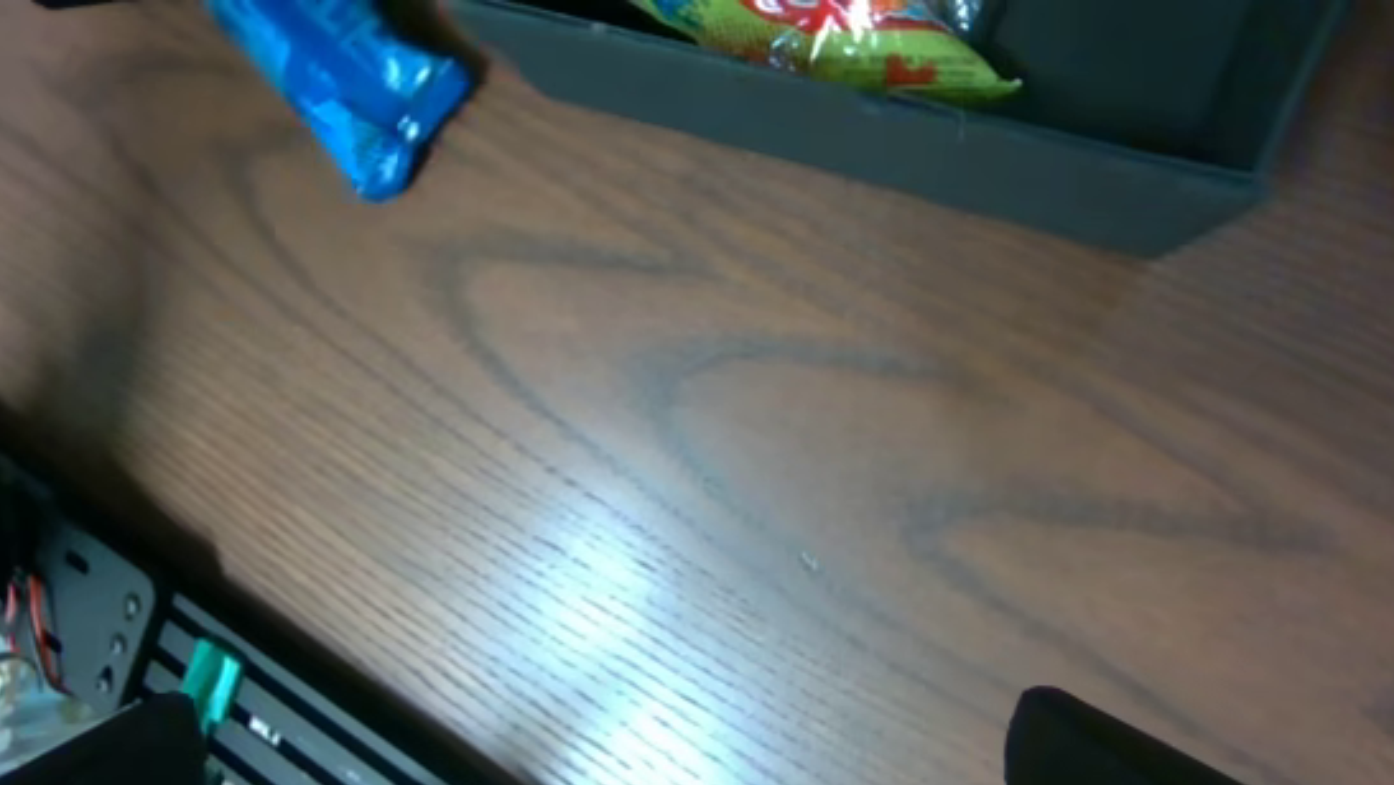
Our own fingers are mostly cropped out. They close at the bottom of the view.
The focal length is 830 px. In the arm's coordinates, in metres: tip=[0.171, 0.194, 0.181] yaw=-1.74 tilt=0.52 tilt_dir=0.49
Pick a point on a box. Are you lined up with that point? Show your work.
Box: at (1120, 156)
Going straight down, the gripper lands at: (788, 547)
Offset right in the image: about 0.077 m
Offset up in the image: about 0.097 m
Image right, in the arm's axes = (cos(yaw), sin(yaw)) = (cos(-1.74), sin(-1.74)) = (-0.168, -0.986)
Image up, in the arm's axes = (-sin(yaw), cos(yaw)) = (0.986, -0.168)
Move = offset right * image right + offset up * image up = 0.077 * (-0.168, -0.986) + 0.097 * (0.986, -0.168) = (0.083, -0.092) m
Goal = tip + move = (0.171, 0.194) + (0.083, -0.092) = (0.254, 0.102) m
Length of the move = sqrt(0.083^2 + (-0.092)^2) = 0.124 m
Lined up (within 0.02 m)? 0.124 >= 0.02, so no
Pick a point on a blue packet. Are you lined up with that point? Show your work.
Blue packet: at (373, 90)
Going straight down, the gripper lands at: (788, 547)
Offset right in the image: about -0.153 m
Offset up in the image: about 0.167 m
Image right, in the arm's axes = (cos(yaw), sin(yaw)) = (cos(-1.74), sin(-1.74)) = (-0.168, -0.986)
Image up, in the arm's axes = (-sin(yaw), cos(yaw)) = (0.986, -0.168)
Move = offset right * image right + offset up * image up = -0.153 * (-0.168, -0.986) + 0.167 * (0.986, -0.168) = (0.190, 0.123) m
Goal = tip + move = (0.171, 0.194) + (0.190, 0.123) = (0.361, 0.317) m
Length of the move = sqrt(0.190^2 + 0.123^2) = 0.226 m
Lined up (within 0.02 m)? 0.226 >= 0.02, so no
